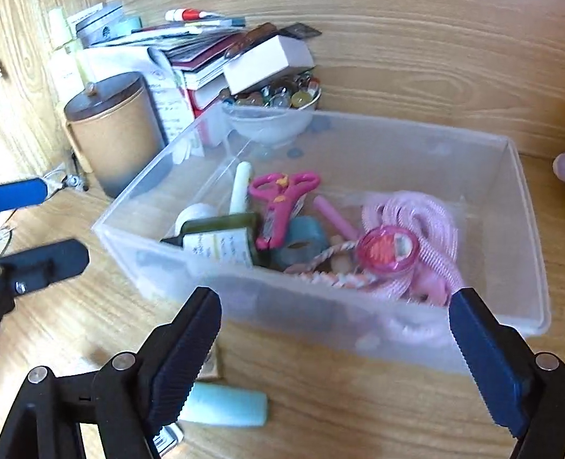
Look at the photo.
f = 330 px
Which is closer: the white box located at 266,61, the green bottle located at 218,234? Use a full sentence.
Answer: Between the white box located at 266,61 and the green bottle located at 218,234, the one closer to the camera is the green bottle.
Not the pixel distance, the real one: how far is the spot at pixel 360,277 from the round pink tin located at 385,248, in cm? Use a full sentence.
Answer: distance from the spot at pixel 360,277 to the round pink tin located at 385,248 is roughly 2.2 centimetres
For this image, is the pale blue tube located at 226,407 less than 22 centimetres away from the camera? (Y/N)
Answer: Y
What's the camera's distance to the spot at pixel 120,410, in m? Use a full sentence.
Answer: Along the camera's viewing axis, the spot at pixel 120,410 is 0.059 metres out.
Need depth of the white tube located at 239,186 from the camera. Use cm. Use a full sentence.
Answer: The camera sees the white tube located at 239,186 at a depth of 29.8 centimetres.
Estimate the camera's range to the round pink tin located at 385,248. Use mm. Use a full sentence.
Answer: The distance from the camera to the round pink tin located at 385,248 is 181 millimetres.
